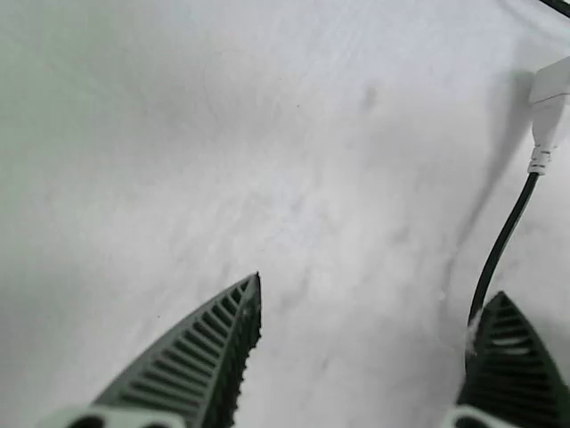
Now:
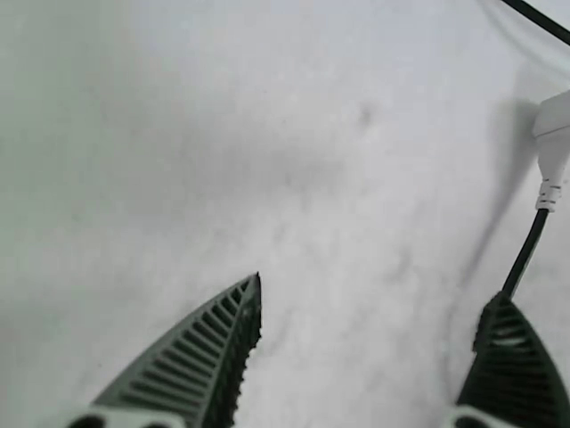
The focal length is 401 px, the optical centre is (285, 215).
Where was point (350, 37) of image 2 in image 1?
[355, 19]
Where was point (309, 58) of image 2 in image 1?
[317, 42]
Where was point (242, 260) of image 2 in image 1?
[264, 228]
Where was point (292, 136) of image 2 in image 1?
[304, 116]
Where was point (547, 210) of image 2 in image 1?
[537, 174]
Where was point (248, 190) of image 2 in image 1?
[267, 166]
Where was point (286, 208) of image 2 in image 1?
[300, 181]
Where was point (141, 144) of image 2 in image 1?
[172, 130]
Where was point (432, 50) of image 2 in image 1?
[433, 26]
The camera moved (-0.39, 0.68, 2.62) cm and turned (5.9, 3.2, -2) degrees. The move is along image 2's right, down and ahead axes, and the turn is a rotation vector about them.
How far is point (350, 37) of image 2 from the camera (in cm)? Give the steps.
In image 1: (355, 19)
Lens distortion: small
Without the rotation = (355, 19) rotated by (-5.9, -3.2, 2) degrees = (335, 71)
Parallax in y = 71 - 37 = 34 px
Pixels from centre = 71 - 215 = -144 px
Depth = (focal length * move down - pixels from centre * move ahead) / parallax = (401 * 0.68 - (-144) * 2.62) / 34 = (272.68 - (-377.28)) / 34 = 649.96 / 34 = 19.1 cm
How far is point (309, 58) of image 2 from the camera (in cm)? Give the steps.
In image 1: (317, 42)
Lens distortion: small
Without the rotation = (317, 42) rotated by (-5.9, -3.2, 2) degrees = (299, 90)
Parallax in y = 90 - 58 = 32 px
Pixels from centre = 90 - 215 = -125 px
Depth = (focal length * move down - pixels from centre * move ahead) / parallax = (401 * 0.68 - (-125) * 2.62) / 32 = (272.68 - (-327.5)) / 32 = 600.18 / 32 = 18.8 cm
